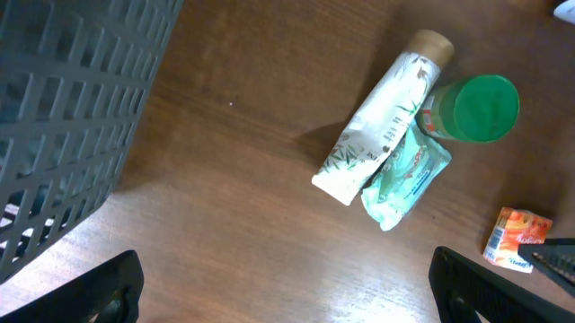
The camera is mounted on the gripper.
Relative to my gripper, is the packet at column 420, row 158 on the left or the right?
Pretty sure it's right.
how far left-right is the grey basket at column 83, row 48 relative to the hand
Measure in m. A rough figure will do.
About 0.13 m left.
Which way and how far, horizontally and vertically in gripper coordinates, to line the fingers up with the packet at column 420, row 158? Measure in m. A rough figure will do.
You'd move 0.15 m right and 0.07 m down.
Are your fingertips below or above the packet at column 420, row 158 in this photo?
The fingertips appear below the packet at column 420, row 158 in the photo.
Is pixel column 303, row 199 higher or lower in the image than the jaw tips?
In the image, pixel column 303, row 199 appears higher than the jaw tips.
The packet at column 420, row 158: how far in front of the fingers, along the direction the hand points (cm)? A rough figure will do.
I'd say 22 cm.
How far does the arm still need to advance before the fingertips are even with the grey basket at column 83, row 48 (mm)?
119 mm or so.
